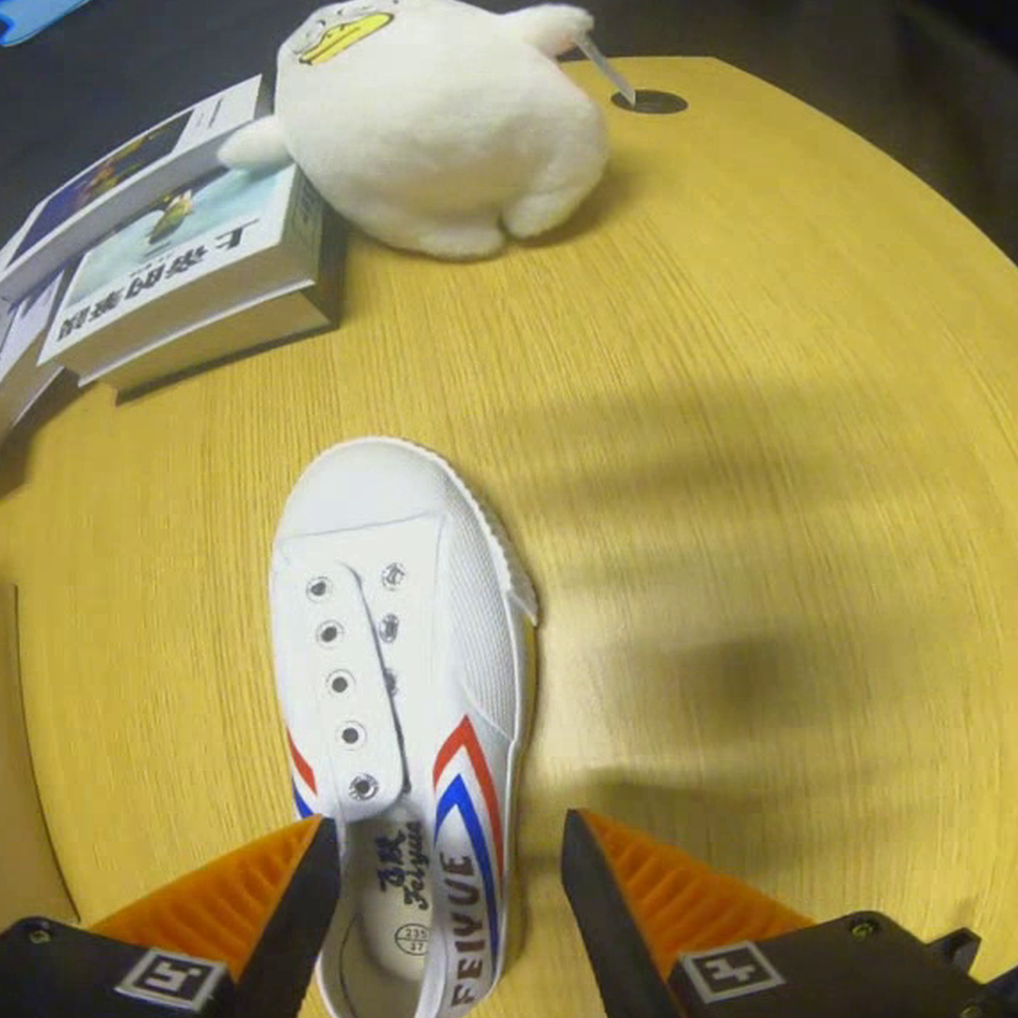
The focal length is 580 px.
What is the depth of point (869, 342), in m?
0.184
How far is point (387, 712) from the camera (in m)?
0.170
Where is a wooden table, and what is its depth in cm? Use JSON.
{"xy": [808, 465], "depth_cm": 18.7}
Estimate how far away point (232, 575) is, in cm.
26.3
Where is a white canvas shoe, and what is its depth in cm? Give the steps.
Location: (399, 714)
Endpoints: (290, 749), (524, 749)
Apparent size = 524 - 290 = 234 px
Actual size: about 7.3 cm
Depth = focal length * actual size / apparent size = 580 * 7.3 / 234 = 18.1 cm
